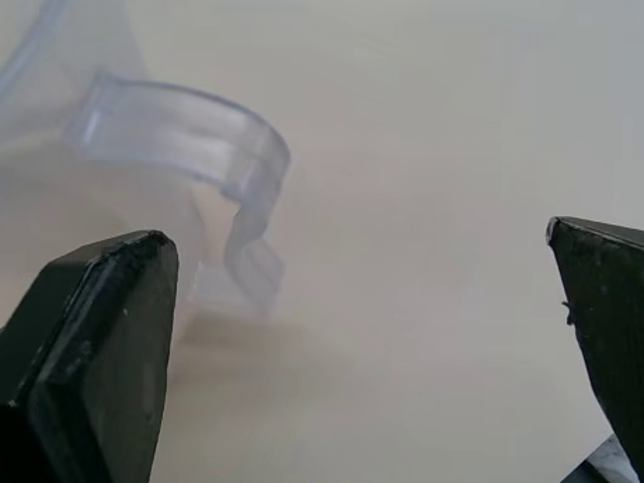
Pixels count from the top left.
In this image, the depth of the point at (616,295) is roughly 7.7cm.
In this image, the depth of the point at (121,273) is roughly 7.1cm.
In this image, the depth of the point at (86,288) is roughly 6.5cm.
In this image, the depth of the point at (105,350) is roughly 6.1cm.
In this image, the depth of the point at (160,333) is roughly 8.4cm.
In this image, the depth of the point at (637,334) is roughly 7.2cm.
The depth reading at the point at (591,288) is 8.5cm.
